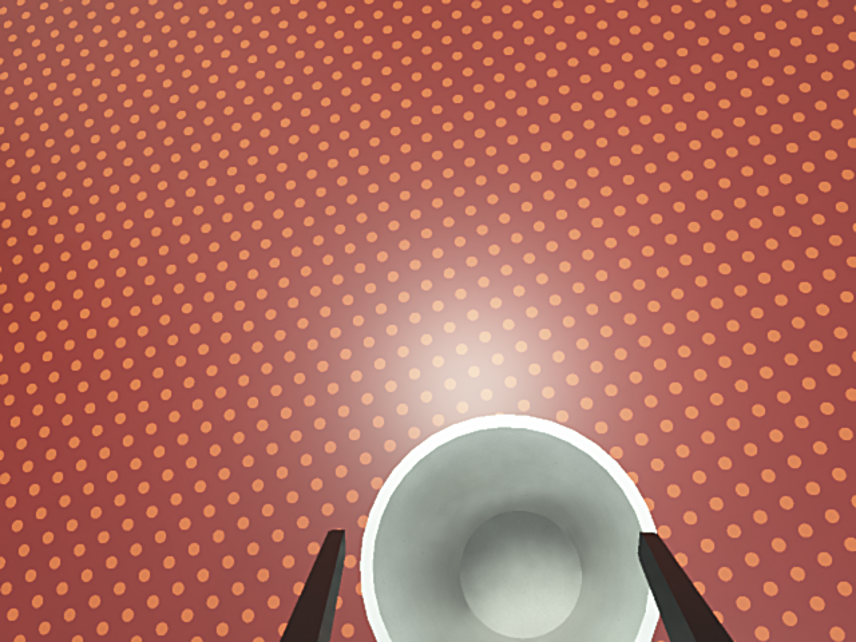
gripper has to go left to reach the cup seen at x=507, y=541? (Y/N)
N

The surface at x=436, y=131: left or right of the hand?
left

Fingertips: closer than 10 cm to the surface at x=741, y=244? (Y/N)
N

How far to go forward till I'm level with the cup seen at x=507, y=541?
about 12.2 cm

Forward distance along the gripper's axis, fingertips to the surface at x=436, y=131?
about 23.9 cm

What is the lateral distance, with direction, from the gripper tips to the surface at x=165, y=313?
left by 13.4 cm

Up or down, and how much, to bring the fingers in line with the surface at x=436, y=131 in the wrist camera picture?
up by 6.2 cm

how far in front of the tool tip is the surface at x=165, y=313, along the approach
about 20.1 cm

